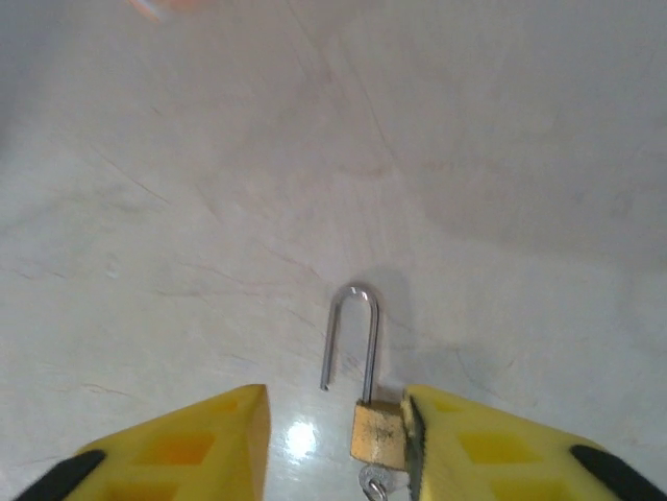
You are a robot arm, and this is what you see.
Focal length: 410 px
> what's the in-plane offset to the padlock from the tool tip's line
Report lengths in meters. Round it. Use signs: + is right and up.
[0.02, -0.08]
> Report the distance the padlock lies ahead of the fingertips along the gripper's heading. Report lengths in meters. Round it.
0.06
